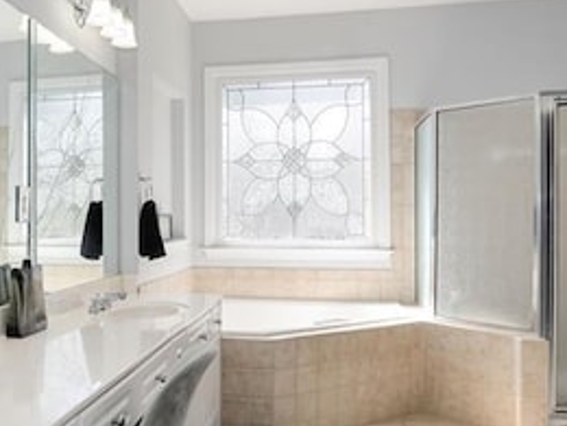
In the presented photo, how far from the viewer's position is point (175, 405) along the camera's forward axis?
1568 millimetres

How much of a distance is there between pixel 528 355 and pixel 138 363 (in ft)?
8.12

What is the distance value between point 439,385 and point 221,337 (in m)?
1.38

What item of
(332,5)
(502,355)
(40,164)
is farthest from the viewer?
(332,5)

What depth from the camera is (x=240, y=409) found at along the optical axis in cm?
339

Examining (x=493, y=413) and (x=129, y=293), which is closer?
(x=129, y=293)

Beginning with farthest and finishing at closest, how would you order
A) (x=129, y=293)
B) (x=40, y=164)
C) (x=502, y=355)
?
(x=502, y=355) > (x=129, y=293) > (x=40, y=164)

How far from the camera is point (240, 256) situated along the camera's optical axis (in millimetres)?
4682

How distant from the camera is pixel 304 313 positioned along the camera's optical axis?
4154mm

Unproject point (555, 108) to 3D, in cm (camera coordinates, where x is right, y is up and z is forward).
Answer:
(134, 53, 384)

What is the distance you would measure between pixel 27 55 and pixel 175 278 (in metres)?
2.11

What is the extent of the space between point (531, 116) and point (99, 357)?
2.88 m

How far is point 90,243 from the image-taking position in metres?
2.84

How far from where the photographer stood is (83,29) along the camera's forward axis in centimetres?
278

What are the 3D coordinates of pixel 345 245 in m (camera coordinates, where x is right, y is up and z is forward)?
(0.38, -0.23, 4.69)

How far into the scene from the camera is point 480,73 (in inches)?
187

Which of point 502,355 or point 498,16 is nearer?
point 502,355

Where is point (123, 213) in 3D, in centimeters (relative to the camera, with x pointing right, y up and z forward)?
(-78, 0, 311)

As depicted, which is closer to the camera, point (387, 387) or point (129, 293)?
point (129, 293)

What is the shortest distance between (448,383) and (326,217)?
1340mm

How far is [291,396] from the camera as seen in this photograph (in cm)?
345

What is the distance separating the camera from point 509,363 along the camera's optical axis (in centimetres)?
371

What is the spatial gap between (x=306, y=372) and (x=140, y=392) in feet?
5.82
